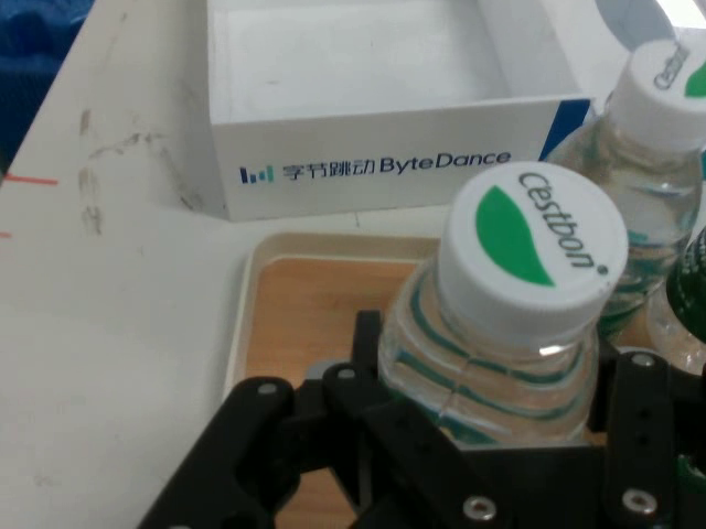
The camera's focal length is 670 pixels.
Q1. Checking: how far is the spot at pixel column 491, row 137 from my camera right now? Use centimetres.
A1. Approximately 36.3 centimetres.

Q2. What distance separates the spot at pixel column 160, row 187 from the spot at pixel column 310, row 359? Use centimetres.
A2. Approximately 14.8 centimetres.

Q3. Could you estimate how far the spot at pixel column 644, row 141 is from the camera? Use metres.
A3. Approximately 0.197 metres.

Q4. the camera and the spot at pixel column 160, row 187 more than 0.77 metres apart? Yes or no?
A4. No.

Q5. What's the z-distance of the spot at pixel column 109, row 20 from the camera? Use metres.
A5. Approximately 0.489 metres.

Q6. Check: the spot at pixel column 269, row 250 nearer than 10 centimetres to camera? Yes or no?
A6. No.

